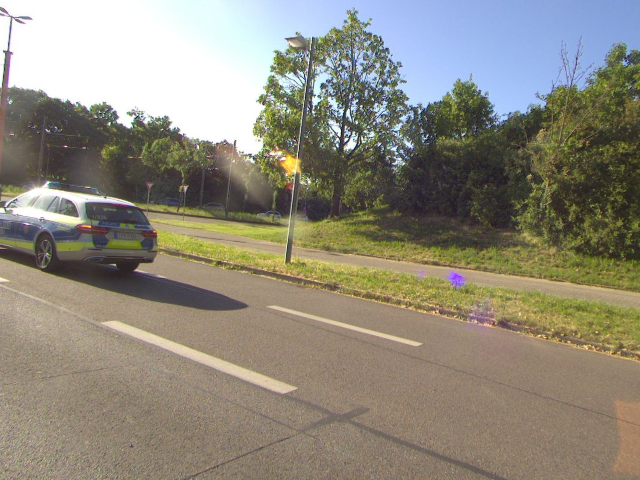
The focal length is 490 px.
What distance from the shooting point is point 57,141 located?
6906 centimetres

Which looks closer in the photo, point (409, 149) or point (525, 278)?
point (525, 278)

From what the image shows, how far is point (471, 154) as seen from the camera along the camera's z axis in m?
22.7

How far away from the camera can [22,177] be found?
7120 cm

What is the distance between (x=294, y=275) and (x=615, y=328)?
285 inches

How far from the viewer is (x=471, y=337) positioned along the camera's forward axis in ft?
26.0

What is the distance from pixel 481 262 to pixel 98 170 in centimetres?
7410

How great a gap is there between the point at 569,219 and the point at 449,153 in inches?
318

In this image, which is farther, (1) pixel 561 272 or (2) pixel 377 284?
(1) pixel 561 272

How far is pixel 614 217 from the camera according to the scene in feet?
54.1

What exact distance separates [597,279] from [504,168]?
806 centimetres

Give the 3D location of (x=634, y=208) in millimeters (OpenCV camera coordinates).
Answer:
(10922, -1059, 16167)

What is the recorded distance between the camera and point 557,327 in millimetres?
8617

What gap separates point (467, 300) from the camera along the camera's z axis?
10433mm

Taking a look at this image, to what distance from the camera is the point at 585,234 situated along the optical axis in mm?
17043

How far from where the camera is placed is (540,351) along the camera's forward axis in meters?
7.46

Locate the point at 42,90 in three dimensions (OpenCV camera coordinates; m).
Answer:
(-41.65, -21.72, 76.31)

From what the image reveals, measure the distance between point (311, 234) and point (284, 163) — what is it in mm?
3922

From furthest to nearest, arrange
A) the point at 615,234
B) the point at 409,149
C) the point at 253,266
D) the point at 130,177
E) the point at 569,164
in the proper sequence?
the point at 130,177 > the point at 409,149 > the point at 569,164 > the point at 615,234 > the point at 253,266

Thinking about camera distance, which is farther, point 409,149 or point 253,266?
point 409,149

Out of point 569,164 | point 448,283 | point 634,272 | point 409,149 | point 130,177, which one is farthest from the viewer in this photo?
point 130,177

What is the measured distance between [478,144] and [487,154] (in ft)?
6.35

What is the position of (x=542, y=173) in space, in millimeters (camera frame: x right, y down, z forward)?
(8524, -2440, 18034)
